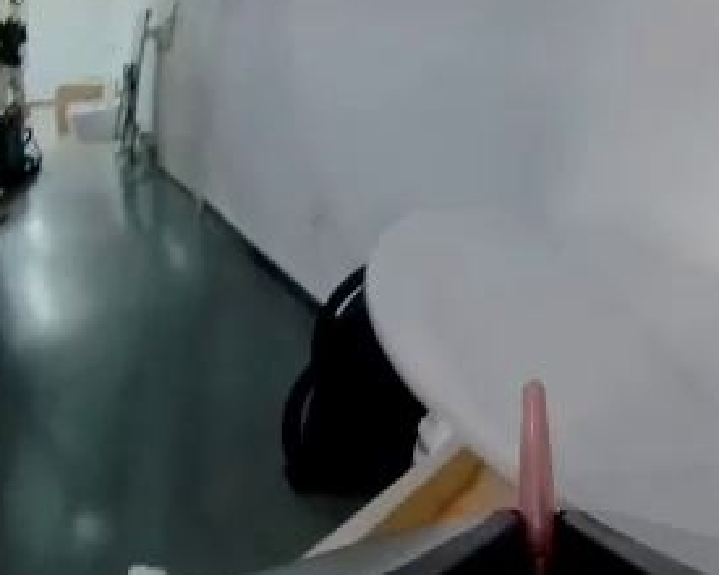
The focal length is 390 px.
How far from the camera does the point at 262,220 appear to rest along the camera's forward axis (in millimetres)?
1819

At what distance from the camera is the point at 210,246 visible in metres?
2.140

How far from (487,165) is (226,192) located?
164.1 cm

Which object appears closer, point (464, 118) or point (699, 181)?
point (699, 181)

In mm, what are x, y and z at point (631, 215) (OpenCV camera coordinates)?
(463, -141, 577)

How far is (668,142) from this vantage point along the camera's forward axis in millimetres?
501

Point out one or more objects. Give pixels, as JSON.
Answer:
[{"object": "pink stick", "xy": [534, 437]}]

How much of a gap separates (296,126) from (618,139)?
1152 mm

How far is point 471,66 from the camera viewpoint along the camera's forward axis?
0.816 meters

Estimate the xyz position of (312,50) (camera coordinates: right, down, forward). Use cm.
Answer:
(-20.7, -78.8, 132.7)

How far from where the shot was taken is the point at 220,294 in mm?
1841

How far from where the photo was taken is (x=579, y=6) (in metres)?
0.590

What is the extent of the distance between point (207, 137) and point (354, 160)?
1.429 metres

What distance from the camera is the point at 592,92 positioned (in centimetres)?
60.1

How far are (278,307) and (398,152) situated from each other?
0.867 metres

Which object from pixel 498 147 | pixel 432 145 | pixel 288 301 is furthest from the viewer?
pixel 288 301

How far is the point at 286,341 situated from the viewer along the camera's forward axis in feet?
5.034

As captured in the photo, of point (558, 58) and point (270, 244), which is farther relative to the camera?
point (270, 244)
